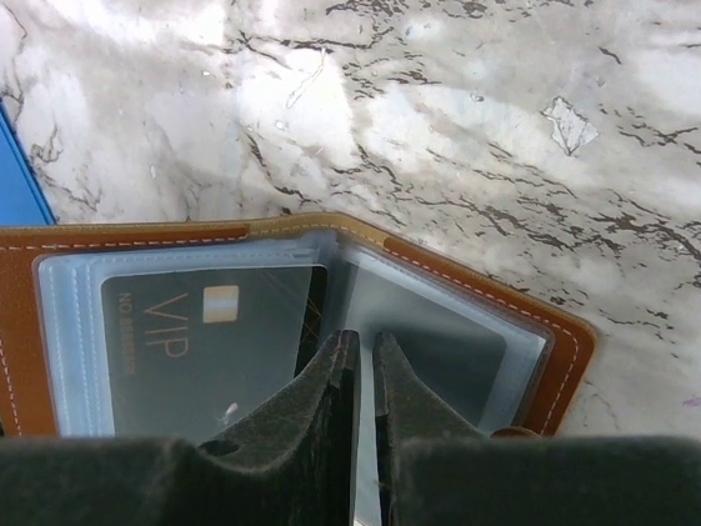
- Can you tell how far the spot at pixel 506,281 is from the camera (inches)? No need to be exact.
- 5 inches
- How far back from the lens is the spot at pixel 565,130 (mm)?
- 110 millimetres
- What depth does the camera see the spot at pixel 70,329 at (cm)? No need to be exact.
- 13 centimetres
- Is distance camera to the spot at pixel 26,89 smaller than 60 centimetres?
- Yep
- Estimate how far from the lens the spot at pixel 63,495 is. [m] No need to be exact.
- 0.03 metres
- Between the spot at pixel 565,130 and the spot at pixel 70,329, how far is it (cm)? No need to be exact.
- 12 centimetres
